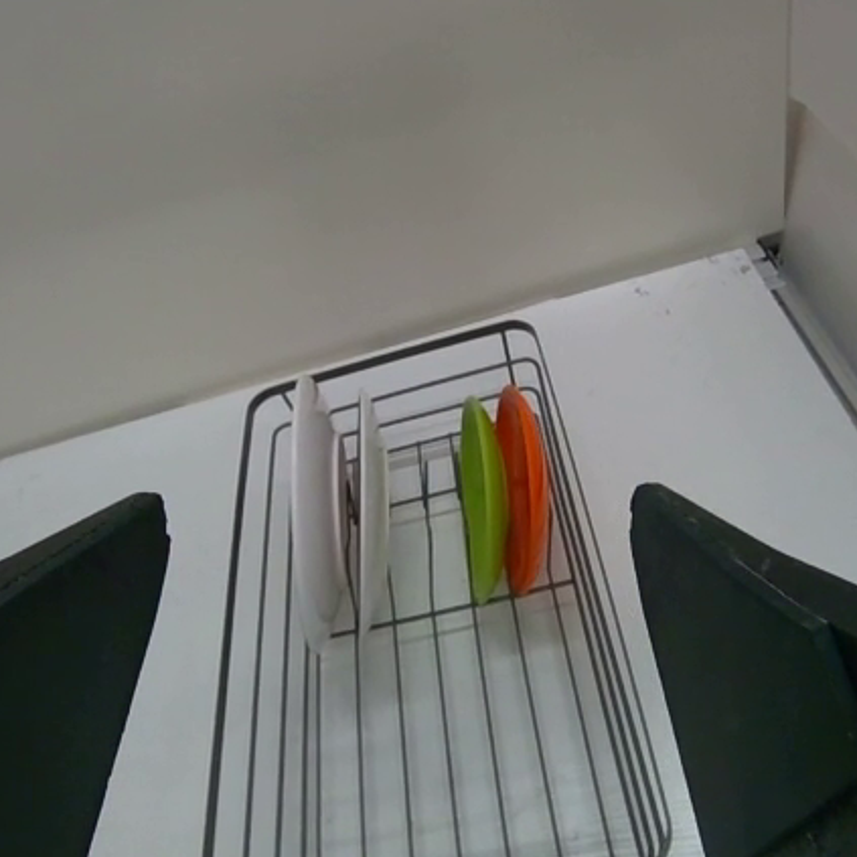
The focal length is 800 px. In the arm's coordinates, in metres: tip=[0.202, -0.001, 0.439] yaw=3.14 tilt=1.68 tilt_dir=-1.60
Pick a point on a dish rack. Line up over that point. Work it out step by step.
Dish rack: pixel (430, 762)
Where the gripper would land: below the picture
Offset right in the picture: about -0.121 m
Offset up in the picture: about 0.124 m
Picture right, in the arm's axes = (cos(yaw), sin(yaw)) = (cos(3.14), sin(3.14)) = (-1.000, 0.002)
Picture up, in the arm's axes = (-sin(yaw), cos(yaw)) = (-0.002, -1.000)
Move = offset right * picture right + offset up * picture up = -0.121 * (-1.000, 0.002) + 0.124 * (-0.002, -1.000) = (0.121, -0.124) m
Target = tip + move = (0.202, -0.001) + (0.121, -0.124) = (0.323, -0.125) m
Length of the move = sqrt(0.121^2 + (-0.124)^2) = 0.173 m
Lined up already (within 0.02 m)? 0.173 >= 0.02, so no
